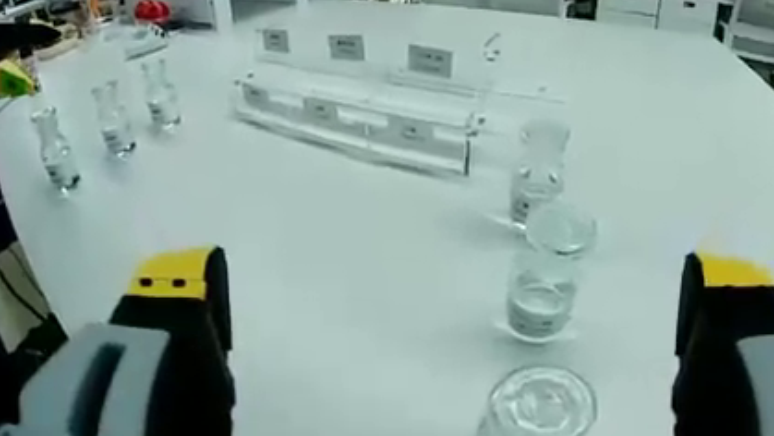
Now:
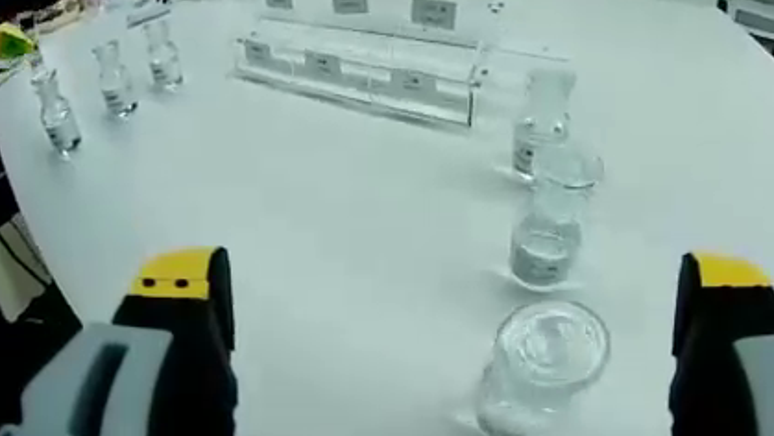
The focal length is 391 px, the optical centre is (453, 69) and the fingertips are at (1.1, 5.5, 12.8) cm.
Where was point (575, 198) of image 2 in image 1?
[568, 261]
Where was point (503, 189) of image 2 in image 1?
[499, 238]
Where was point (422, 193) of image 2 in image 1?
[418, 244]
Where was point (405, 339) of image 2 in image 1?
[402, 388]
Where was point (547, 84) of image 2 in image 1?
[542, 138]
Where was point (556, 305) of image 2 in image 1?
[548, 370]
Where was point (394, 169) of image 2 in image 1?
[391, 219]
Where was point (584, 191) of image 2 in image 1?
[577, 254]
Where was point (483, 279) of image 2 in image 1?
[477, 331]
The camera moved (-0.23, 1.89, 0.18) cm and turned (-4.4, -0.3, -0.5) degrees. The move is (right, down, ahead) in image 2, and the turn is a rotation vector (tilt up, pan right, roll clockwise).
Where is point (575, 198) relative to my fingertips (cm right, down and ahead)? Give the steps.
Same point in image 1: (568, 261)
Lens distortion: too large to triangulate
Estimated depth ≈ 18.0 cm
Right of the camera ≈ 6.1 cm
Down from the camera ≈ 6.4 cm
From the fingertips = (right, down, depth) − fingertips = (6.1, 6.4, 18.0) − (1.1, 5.5, 12.8) = (5.0, 0.9, 5.2) cm
Would the fingertips close on that exact spot? no
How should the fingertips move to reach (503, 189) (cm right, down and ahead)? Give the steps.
Same point in image 1: (499, 238)
Lens distortion: too large to triangulate
Estimated depth ≈ 30.8 cm
Right of the camera ≈ 4.1 cm
Down from the camera ≈ 9.8 cm
From the fingertips = (right, down, depth) − fingertips = (4.1, 9.8, 30.8) − (1.1, 5.5, 12.8) = (3.0, 4.3, 18.0) cm
Would the fingertips close on that exact spot? no
